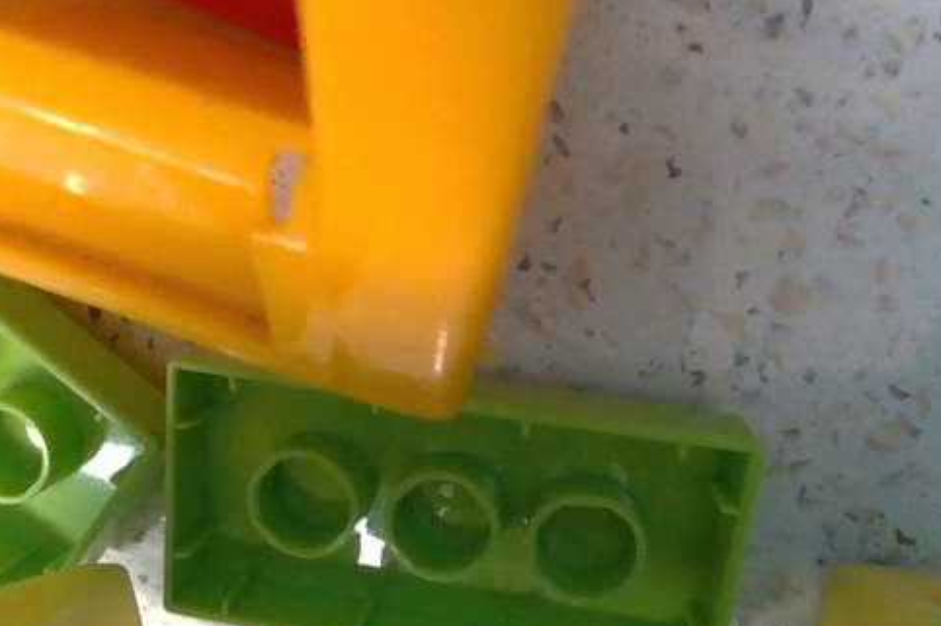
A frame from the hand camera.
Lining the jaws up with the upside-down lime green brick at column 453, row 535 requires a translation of 0.1 in to the left and 0.4 in up.
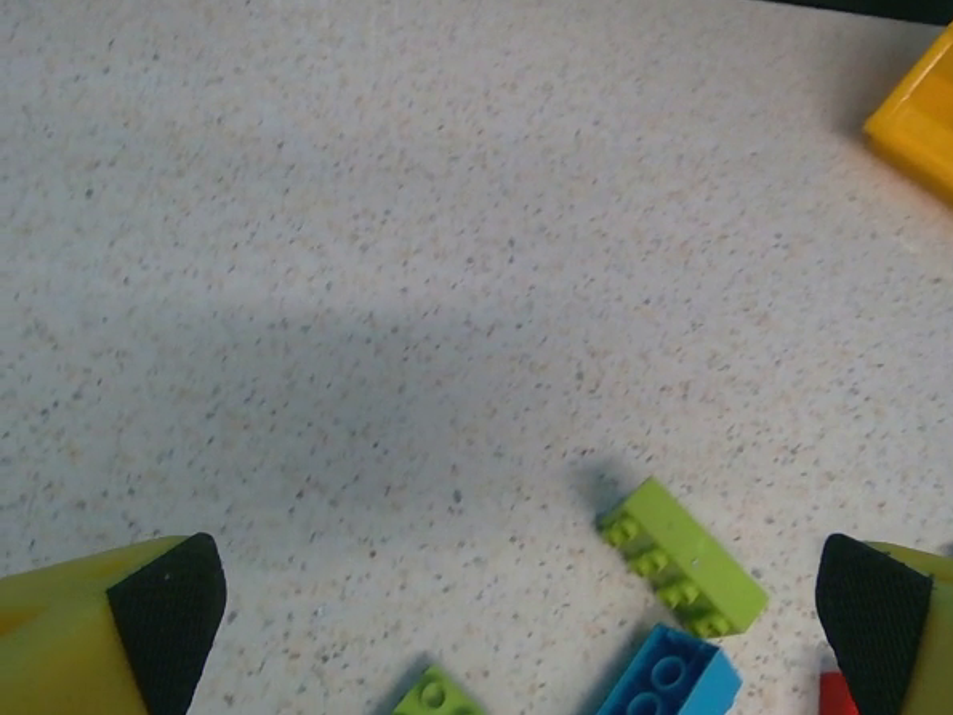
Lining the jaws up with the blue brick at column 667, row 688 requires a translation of 2.1 in to the right and 5.4 in down.
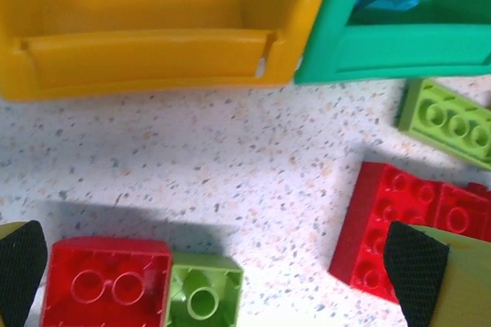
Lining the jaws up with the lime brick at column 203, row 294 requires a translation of 0.2 in to the left and 2.7 in down.
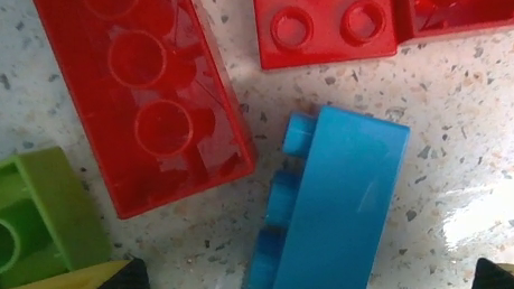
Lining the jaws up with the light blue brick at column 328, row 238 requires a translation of 0.1 in to the right and 0.5 in up.
